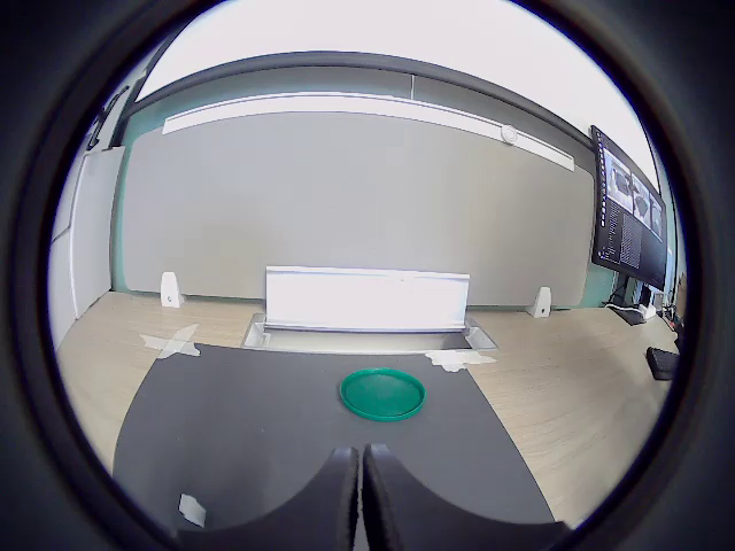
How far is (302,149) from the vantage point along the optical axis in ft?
1.38

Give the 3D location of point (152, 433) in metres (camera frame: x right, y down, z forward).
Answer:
(-0.204, 0.139, 0.180)

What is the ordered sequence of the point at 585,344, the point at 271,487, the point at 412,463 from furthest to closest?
the point at 585,344, the point at 412,463, the point at 271,487

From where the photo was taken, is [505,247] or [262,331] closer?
[262,331]

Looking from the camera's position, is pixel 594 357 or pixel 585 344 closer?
pixel 594 357

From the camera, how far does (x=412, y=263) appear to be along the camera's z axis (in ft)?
1.64

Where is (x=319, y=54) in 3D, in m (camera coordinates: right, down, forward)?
(-0.079, -0.357, 0.352)

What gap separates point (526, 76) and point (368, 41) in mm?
324

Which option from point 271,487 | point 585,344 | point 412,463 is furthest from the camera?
point 585,344

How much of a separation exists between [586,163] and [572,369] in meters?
0.47

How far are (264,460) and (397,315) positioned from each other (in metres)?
0.33

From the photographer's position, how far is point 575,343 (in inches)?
17.50

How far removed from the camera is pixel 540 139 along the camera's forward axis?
0.47 m

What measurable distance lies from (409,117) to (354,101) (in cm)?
8.7

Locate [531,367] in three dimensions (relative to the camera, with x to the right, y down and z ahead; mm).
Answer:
(218, 114, 376)

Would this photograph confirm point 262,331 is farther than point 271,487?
Yes

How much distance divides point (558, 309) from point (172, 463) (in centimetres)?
74.1

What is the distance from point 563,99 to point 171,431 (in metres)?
0.86

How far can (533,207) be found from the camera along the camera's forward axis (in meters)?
0.49

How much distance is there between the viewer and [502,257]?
1.694 feet

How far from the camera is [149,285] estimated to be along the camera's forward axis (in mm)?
447

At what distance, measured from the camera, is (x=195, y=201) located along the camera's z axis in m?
0.42

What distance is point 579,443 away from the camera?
8.26 inches
